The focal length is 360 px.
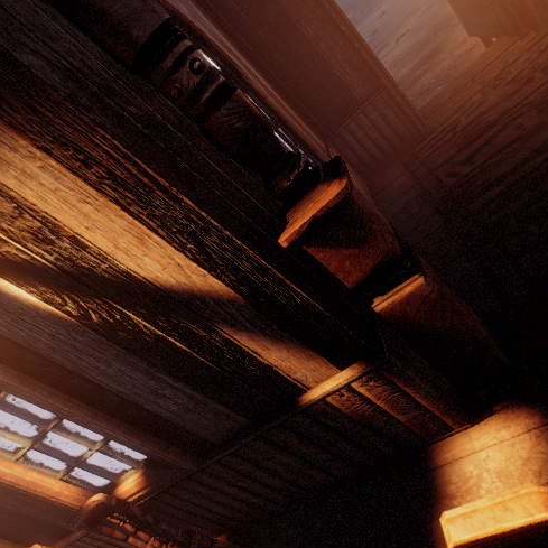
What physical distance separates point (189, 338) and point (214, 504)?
1.75 m

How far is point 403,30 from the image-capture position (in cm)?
1304

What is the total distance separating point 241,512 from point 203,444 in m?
0.92

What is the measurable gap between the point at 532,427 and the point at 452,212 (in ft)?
6.79

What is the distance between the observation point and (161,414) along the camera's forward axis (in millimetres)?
2214

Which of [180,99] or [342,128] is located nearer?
[180,99]

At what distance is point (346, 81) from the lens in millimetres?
4627

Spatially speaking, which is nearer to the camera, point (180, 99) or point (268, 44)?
point (180, 99)

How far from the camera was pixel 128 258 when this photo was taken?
1561mm

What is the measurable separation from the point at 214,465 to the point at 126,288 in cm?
149

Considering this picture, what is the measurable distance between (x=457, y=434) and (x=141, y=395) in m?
1.88

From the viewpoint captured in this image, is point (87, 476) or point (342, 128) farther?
point (342, 128)

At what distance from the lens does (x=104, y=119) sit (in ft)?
4.29

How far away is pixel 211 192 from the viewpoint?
157 centimetres

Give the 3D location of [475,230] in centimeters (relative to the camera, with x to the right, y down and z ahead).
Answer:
(170, -37, 296)

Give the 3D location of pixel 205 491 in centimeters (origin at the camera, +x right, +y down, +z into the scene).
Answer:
(-50, 159, 269)

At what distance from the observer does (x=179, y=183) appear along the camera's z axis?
1419 mm

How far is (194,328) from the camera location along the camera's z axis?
70.3 inches

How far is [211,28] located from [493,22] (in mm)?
3758

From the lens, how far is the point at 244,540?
2905 mm

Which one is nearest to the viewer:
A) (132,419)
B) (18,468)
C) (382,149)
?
(132,419)

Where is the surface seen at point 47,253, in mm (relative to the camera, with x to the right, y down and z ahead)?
(-967, -89, 1569)

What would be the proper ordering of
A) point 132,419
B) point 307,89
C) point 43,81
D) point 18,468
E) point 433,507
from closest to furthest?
point 43,81
point 433,507
point 132,419
point 18,468
point 307,89
